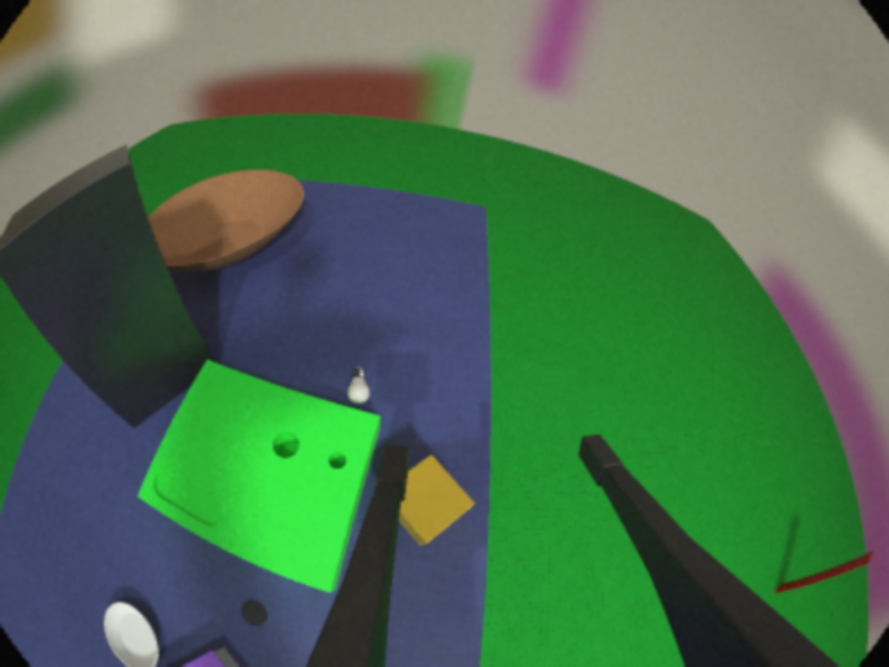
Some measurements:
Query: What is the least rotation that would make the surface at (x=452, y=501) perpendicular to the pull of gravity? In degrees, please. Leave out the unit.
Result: 0
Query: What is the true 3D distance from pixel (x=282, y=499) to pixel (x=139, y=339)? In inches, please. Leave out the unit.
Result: 7.0
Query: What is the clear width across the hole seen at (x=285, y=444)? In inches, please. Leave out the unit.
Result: 0.9
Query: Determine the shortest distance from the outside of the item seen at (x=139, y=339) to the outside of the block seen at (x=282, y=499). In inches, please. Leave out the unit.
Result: 0.3
